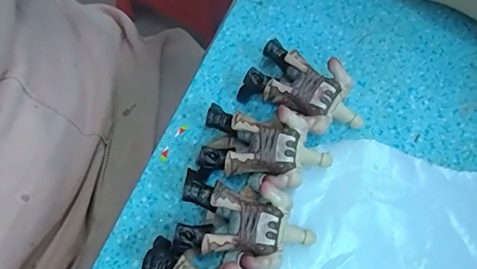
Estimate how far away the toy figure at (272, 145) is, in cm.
20.9
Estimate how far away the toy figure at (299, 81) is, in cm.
22.3
